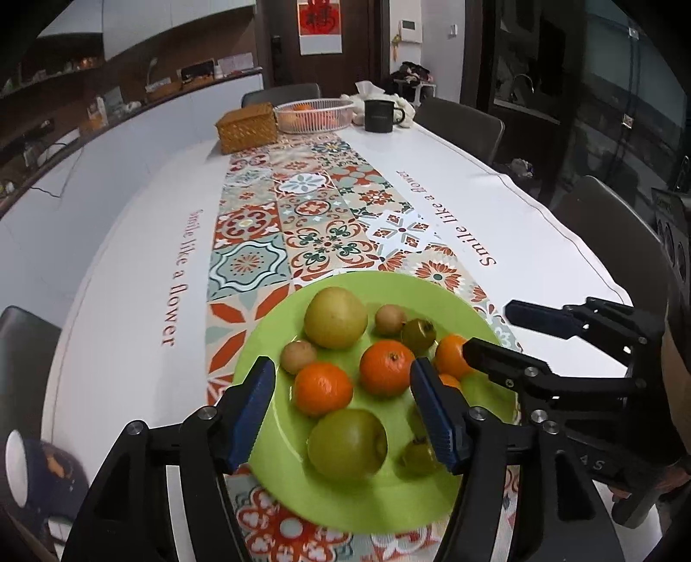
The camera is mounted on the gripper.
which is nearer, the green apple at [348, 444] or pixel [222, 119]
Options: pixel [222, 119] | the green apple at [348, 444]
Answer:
the green apple at [348, 444]
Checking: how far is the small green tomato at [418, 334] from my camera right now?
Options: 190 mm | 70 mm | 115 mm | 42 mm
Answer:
190 mm
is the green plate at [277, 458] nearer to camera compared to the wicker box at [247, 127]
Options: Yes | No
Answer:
Yes
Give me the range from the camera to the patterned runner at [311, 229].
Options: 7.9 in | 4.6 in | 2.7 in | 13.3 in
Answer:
13.3 in
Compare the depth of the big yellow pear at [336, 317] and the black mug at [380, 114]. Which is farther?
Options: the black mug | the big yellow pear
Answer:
the black mug
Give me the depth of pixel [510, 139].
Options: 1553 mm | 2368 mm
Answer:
1553 mm
